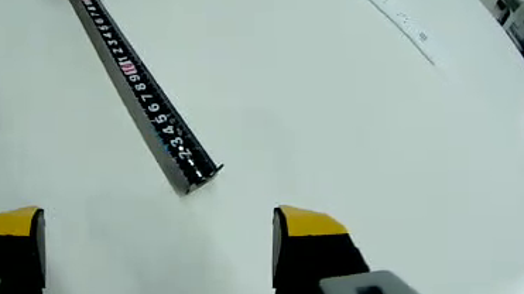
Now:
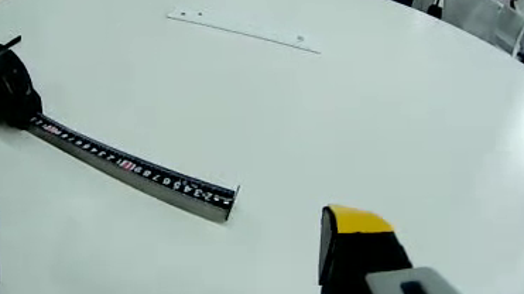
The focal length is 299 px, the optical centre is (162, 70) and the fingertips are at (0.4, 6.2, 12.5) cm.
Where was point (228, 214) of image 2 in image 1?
[191, 189]
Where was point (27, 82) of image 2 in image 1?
out of view
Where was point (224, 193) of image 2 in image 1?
[203, 162]
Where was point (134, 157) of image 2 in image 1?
[141, 62]
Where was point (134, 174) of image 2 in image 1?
[126, 82]
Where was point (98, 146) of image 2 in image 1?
[115, 32]
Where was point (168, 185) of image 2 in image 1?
[151, 115]
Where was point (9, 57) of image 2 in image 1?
out of view
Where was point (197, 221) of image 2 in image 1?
[161, 176]
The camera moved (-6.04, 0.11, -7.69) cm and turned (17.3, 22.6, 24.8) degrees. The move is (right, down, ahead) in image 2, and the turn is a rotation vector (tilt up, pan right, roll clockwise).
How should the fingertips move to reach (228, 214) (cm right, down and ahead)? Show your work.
In image 1: (191, 189)
Lens distortion: too large to triangulate
Depth by eye ~ 22.4 cm
Right of the camera ~ 5.4 cm
Down from the camera ~ 11.9 cm
From the fingertips = (right, down, depth) - fingertips = (5.4, 11.9, 22.4) - (0.4, 6.2, 12.5) = (5.0, 5.7, 9.9) cm
Would the fingertips close on that exact spot? no
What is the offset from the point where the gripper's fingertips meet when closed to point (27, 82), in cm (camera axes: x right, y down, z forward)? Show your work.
In image 1: out of view, so can't triangulate
Depth by eye ~ 30.6 cm
Right of the camera ~ -14.9 cm
Down from the camera ~ 1.3 cm
From the fingertips = (right, down, depth) - fingertips = (-14.9, 1.3, 30.6) - (0.4, 6.2, 12.5) = (-15.3, -4.9, 18.1) cm
Would the fingertips close on that exact spot? no
